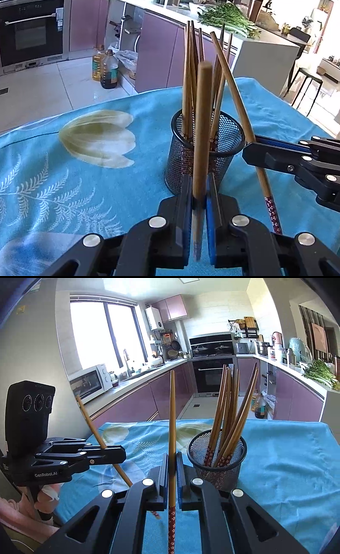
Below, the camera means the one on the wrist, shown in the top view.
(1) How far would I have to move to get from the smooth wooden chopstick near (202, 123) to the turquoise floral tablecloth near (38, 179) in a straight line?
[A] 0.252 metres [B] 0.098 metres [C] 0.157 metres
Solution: [A] 0.252 metres
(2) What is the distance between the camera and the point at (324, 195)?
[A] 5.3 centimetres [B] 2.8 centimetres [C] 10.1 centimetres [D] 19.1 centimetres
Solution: [C] 10.1 centimetres
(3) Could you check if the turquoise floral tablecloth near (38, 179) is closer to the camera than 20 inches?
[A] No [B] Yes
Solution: [B] Yes
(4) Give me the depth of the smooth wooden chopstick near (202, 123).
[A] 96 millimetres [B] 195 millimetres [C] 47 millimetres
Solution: [A] 96 millimetres
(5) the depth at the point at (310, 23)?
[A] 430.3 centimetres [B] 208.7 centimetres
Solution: [A] 430.3 centimetres
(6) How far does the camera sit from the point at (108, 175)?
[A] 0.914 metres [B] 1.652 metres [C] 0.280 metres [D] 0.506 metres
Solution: [C] 0.280 metres
